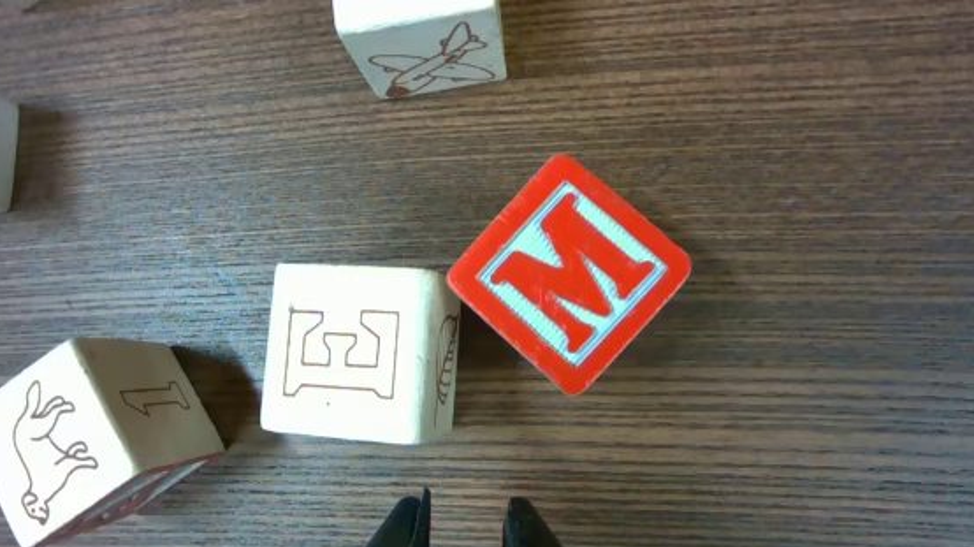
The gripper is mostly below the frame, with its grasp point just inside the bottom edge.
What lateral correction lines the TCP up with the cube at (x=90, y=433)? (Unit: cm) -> left 7.0
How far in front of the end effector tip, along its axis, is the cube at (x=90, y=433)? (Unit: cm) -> 1.5
